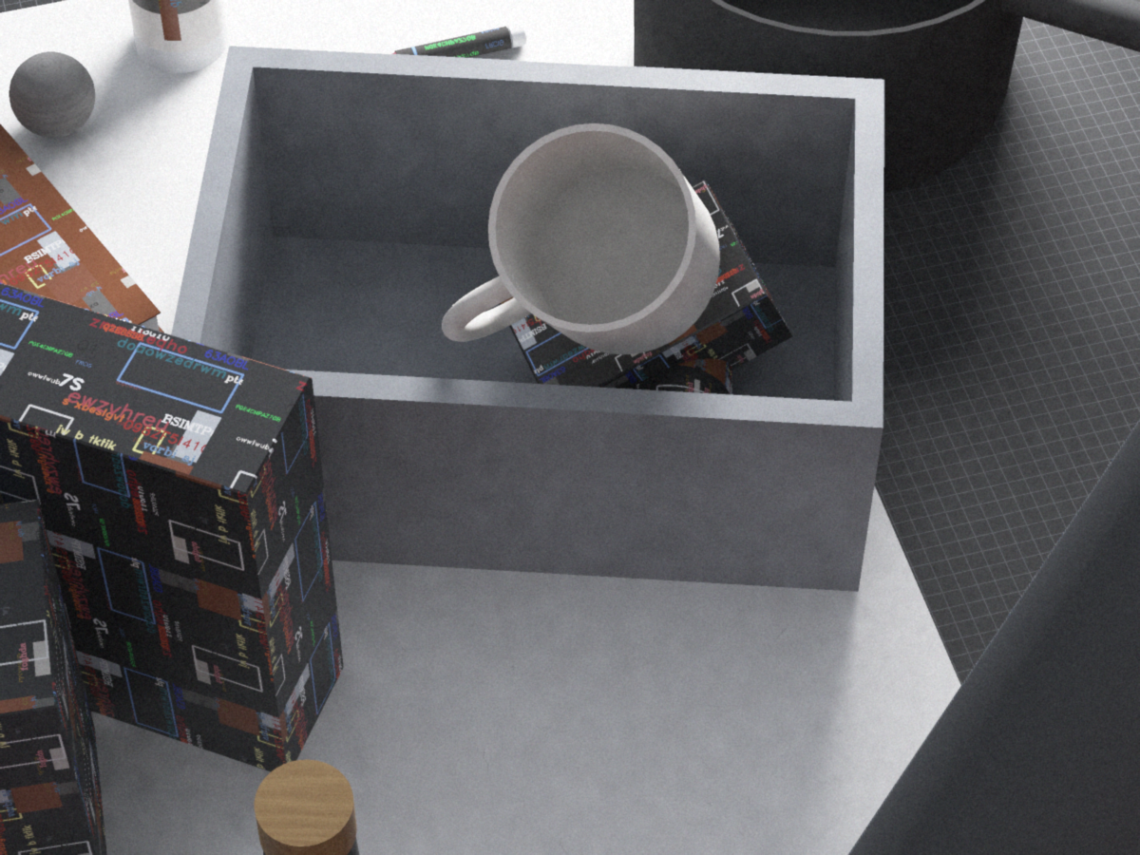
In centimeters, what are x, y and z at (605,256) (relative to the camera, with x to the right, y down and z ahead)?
(1.6, -7.6, 125.8)

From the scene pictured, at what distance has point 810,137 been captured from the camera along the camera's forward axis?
1308 mm

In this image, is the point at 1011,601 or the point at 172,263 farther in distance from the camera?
the point at 172,263

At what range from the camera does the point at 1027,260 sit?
1388 millimetres

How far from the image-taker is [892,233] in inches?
55.07

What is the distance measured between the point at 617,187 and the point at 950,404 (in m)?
0.198

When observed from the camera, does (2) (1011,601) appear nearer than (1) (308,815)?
No

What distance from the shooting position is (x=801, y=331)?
1.354 metres

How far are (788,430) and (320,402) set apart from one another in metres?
0.195

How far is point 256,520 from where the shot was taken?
106.4 centimetres

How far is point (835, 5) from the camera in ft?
4.879

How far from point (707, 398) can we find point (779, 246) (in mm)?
208

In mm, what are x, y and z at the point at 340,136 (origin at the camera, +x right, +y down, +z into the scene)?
(-107, -136, 1329)

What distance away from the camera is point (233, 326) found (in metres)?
1.283

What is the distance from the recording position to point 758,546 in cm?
124.5

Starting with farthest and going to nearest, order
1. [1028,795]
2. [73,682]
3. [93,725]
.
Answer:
[93,725]
[73,682]
[1028,795]

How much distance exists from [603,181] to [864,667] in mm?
243
